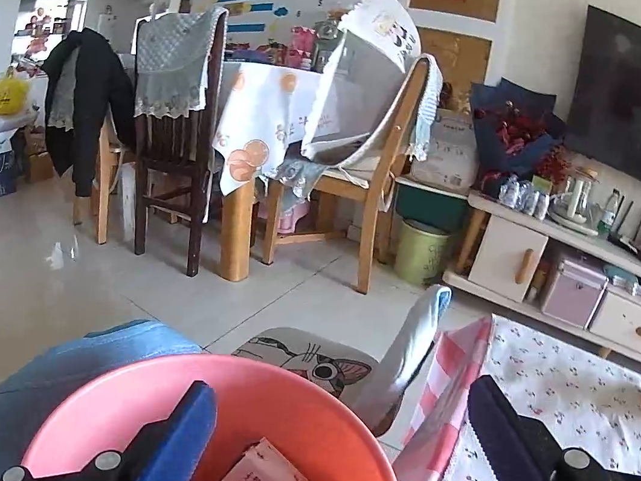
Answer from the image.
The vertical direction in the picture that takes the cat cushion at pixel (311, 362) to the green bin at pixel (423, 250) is up.
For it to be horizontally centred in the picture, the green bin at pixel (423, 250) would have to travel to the left.
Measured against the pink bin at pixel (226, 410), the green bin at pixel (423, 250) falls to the right in the image.
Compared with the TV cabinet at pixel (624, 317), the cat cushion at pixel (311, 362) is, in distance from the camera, closer.
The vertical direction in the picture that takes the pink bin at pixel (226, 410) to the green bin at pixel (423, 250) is up.
